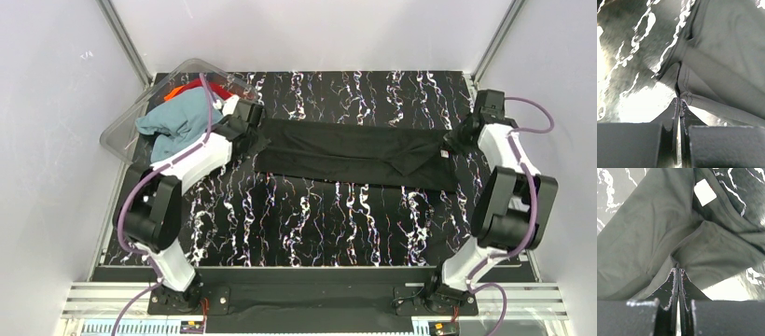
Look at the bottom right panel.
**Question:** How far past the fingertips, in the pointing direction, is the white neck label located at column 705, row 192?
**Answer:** Roughly 14.0 centimetres.

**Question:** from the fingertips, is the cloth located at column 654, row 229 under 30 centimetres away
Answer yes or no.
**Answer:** Yes.

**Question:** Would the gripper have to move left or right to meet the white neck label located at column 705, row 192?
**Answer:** Looks like right.

